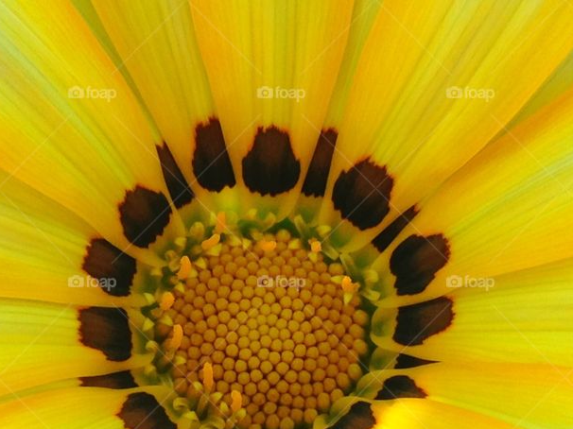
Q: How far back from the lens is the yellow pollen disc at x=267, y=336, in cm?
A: Around 12.7 cm.
